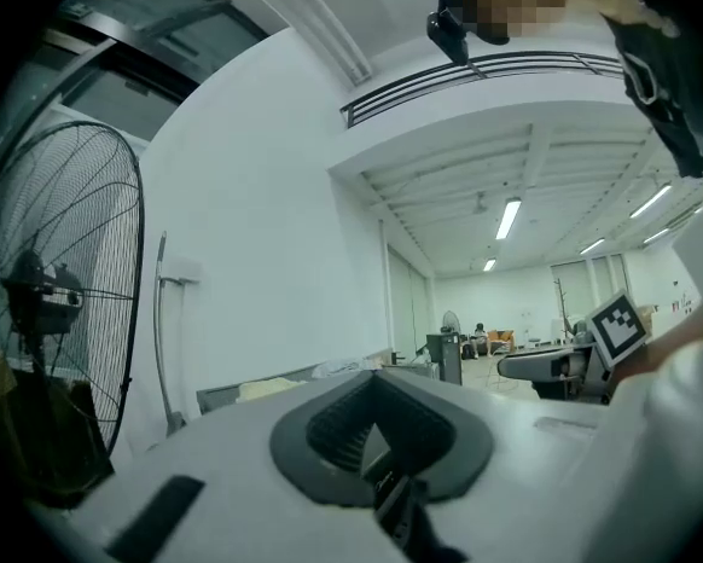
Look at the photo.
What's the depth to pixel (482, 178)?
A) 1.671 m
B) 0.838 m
A)
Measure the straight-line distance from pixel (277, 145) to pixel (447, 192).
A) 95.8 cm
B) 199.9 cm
B)
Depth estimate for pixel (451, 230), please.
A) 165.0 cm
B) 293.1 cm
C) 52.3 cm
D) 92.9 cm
B)
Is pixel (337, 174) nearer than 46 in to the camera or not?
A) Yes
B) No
B)
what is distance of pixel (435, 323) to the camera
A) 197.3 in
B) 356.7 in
A)
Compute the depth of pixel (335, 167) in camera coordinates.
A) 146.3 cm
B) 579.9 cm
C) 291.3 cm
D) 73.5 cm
A)
